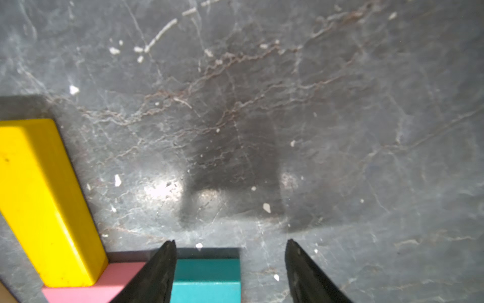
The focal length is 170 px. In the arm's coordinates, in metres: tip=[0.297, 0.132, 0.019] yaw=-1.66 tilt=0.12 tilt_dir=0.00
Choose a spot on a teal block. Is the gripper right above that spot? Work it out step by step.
Teal block: at (207, 278)
Going straight down, the gripper lands at: (235, 232)
Gap right in the picture ~ -0.017 m
Gap up in the picture ~ -0.024 m
Picture right, in the arm's axes = (cos(yaw), sin(yaw)) = (cos(-1.66), sin(-1.66)) = (-0.089, -0.996)
Picture up, in the arm's axes = (-sin(yaw), cos(yaw)) = (0.996, -0.089)
Move = gap right * picture right + gap up * picture up = -0.017 * (-0.089, -0.996) + (-0.024) * (0.996, -0.089) = (-0.022, 0.019) m
Goal = tip + move = (0.297, 0.132) + (-0.022, 0.019) = (0.275, 0.151) m
Length of the move = sqrt((-0.022)**2 + 0.019**2) = 0.029 m
Lined up (within 0.02 m)? 0.029 >= 0.02, so no
